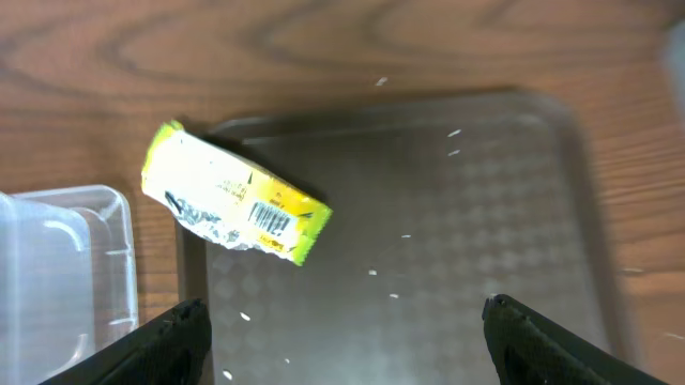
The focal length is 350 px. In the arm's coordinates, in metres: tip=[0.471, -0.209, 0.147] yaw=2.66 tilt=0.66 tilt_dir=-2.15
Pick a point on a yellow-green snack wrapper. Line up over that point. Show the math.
Yellow-green snack wrapper: at (231, 202)
Going straight down, the gripper lands at: (326, 284)
Gap right in the image ≈ -0.062 m
Gap up in the image ≈ 0.052 m
Image right, in the arm's axes = (cos(yaw), sin(yaw)) = (cos(2.66), sin(2.66)) = (-0.886, 0.463)
Image up, in the arm's axes = (-sin(yaw), cos(yaw)) = (-0.463, -0.886)
Move = gap right · image right + gap up · image up = -0.062 · (-0.886, 0.463) + 0.052 · (-0.463, -0.886) = (0.031, -0.075) m
New position = tip + move = (0.471, -0.209) + (0.031, -0.075) = (0.502, -0.284) m
Distance to move = √(0.031² + (-0.075)²) = 0.081 m
Lined up before moving (within 0.02 m)? 0.081 ≥ 0.02, so no
